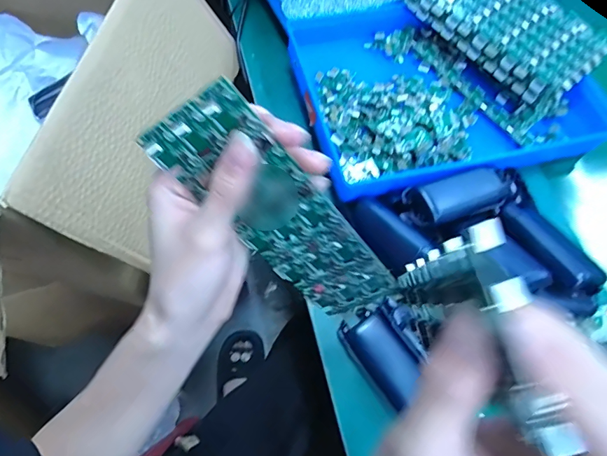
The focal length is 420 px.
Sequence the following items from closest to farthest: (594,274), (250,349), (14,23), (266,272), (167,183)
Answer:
(167,183) < (594,274) < (14,23) < (250,349) < (266,272)

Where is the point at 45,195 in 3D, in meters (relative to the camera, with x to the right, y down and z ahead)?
(-0.231, -0.029, 0.361)

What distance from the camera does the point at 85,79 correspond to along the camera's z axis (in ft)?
1.287

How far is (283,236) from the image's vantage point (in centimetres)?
25.8

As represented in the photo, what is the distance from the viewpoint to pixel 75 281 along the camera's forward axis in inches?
29.78

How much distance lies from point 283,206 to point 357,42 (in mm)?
379

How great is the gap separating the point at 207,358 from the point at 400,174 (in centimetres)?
88.8

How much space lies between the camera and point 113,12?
417 millimetres

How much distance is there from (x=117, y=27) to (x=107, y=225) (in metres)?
0.206

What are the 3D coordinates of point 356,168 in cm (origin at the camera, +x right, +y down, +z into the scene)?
(5.4, -6.3, 45.5)

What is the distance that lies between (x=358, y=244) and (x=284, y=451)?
0.418 metres

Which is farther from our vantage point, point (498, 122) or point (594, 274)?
point (498, 122)

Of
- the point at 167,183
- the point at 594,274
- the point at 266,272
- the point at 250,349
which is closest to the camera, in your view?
the point at 167,183

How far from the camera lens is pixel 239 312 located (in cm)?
118.0

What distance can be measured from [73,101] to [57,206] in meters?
0.100

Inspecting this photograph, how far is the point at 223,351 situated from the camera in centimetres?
111.6

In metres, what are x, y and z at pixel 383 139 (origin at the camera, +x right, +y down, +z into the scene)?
(0.085, -0.096, 0.464)

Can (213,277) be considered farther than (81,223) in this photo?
No

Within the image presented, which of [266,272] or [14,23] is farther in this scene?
[266,272]

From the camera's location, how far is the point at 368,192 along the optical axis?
1.460 feet

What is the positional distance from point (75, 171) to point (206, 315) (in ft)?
0.760

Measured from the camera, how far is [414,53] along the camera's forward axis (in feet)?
1.759

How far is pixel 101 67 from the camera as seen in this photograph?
40.7 cm
